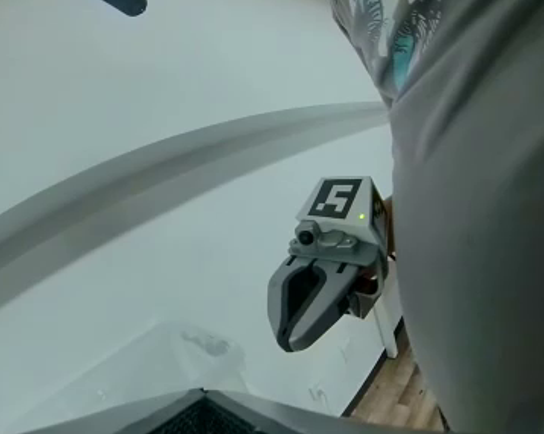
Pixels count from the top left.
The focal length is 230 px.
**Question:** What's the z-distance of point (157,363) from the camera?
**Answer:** 18.6 in

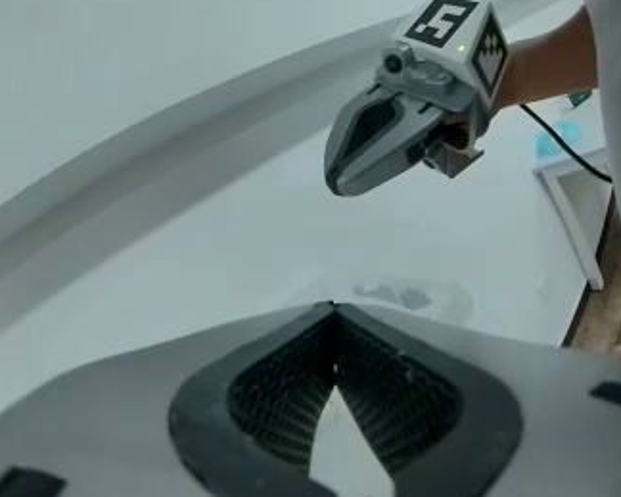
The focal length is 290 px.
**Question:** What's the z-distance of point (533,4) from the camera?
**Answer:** 38.4 in

